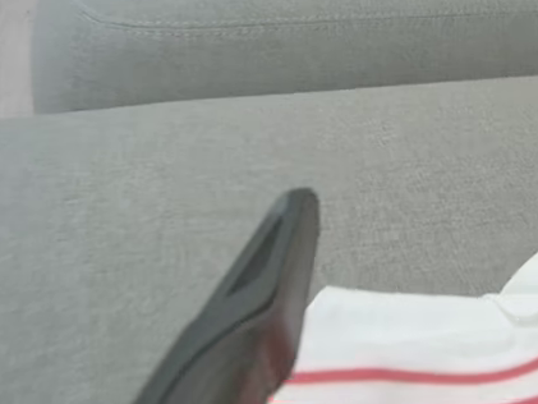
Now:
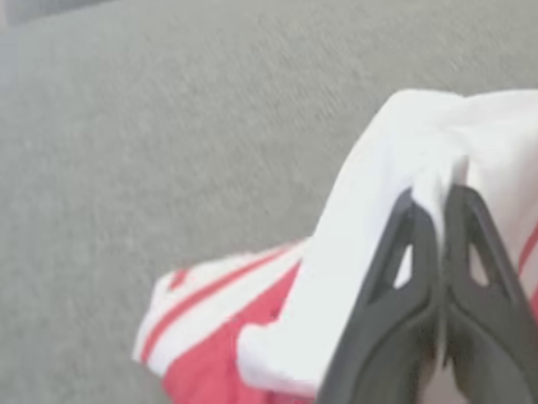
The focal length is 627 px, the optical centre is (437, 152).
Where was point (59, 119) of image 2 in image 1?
[63, 367]
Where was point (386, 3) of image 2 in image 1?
[477, 221]
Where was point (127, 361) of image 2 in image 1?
out of view
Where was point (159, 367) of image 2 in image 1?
out of view
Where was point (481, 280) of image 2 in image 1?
moved
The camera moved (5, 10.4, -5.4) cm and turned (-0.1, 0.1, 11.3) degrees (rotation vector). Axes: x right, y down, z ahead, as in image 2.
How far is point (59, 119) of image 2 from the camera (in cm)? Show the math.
Same point in image 1: (63, 367)
Lens distortion: too large to triangulate
Depth ≈ 25.2 cm
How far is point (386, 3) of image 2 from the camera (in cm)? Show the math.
Same point in image 1: (477, 221)
Lens distortion: small
With the camera's turn undone = (477, 221) rotated by (0.1, -0.1, -11.3) degrees = (489, 211)
Disparity in y = 211 − 3 = 208 px
Pixels from centre = 211 − 152 = 59 px
Depth = (focal length × move down − pixels from centre × move ahead) ÷ disparity = (627 × 10.4 − 59 × (-5.4)) ÷ 208 = (6520.8 − (-318.6)) ÷ 208 = 6839.4 ÷ 208 = 32.9 cm
